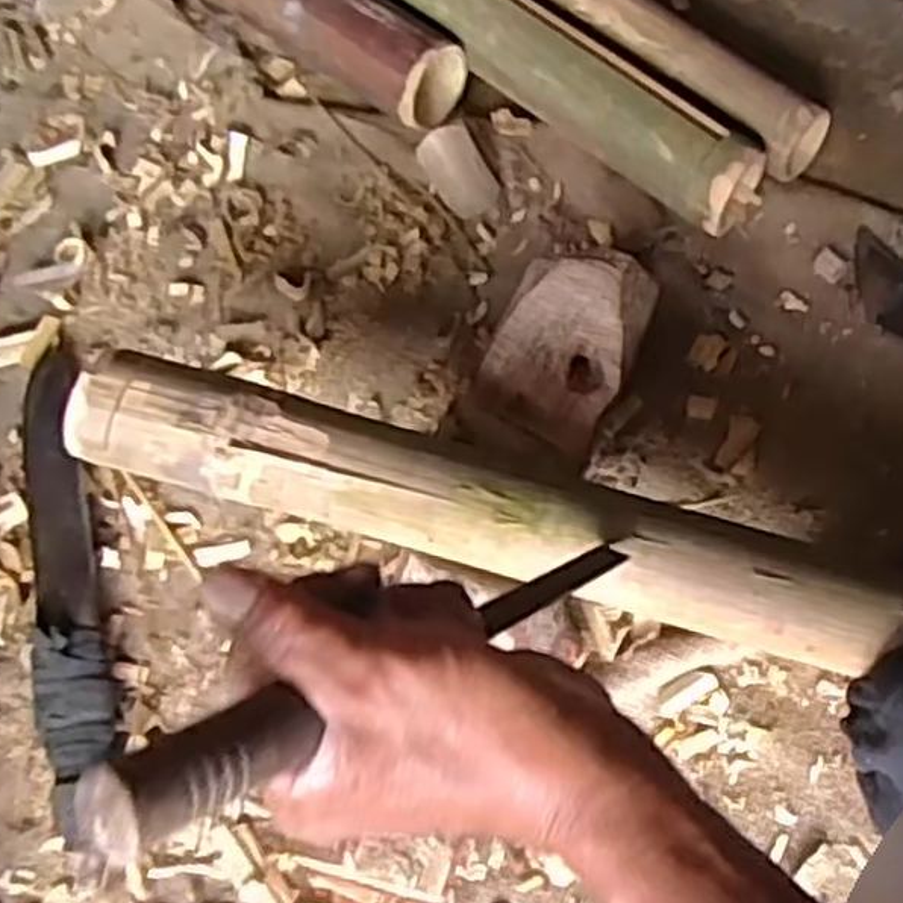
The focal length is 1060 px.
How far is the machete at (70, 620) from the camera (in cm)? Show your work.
Endpoints: (34, 367), (70, 838)
Physical size ~ 24.1 cm
Apparent size = sqrt((70 - 34)**2 + (838 - 367)**2) = 472 px
Distance from the camera = focal length * physical size / apparent size = 1060 * 24.1 / 472 = 54.1 cm
